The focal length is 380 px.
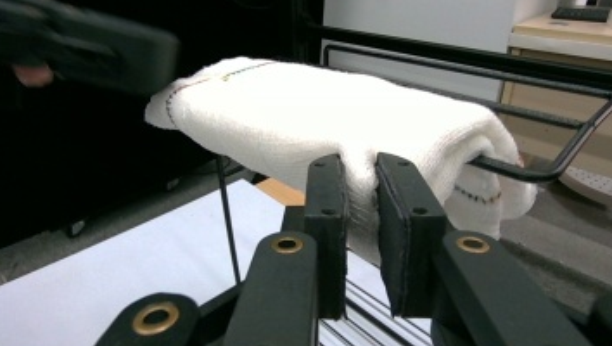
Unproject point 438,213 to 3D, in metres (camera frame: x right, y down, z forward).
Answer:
(0.026, 0.008, 0.073)

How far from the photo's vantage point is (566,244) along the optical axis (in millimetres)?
1332

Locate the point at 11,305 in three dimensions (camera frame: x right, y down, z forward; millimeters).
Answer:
(-312, 140, 418)

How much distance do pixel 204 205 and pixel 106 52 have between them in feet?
1.396

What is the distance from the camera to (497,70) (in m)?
0.921

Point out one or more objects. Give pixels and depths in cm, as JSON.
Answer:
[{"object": "towel", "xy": [332, 121], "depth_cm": 12.0}]

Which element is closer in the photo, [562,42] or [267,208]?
[267,208]

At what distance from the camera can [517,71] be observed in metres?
0.887

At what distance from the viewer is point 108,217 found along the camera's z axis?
1608mm

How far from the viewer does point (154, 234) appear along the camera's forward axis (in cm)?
51.2

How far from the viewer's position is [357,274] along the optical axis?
0.434 metres

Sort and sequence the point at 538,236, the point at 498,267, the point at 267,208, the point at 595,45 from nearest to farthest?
1. the point at 498,267
2. the point at 267,208
3. the point at 595,45
4. the point at 538,236

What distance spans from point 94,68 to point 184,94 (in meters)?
0.039

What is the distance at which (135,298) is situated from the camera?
0.420 metres

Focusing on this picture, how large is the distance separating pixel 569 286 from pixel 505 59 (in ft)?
2.589

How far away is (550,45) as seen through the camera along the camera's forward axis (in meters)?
1.065

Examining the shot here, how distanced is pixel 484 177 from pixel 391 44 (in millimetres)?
1106

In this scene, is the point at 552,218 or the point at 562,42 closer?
the point at 562,42
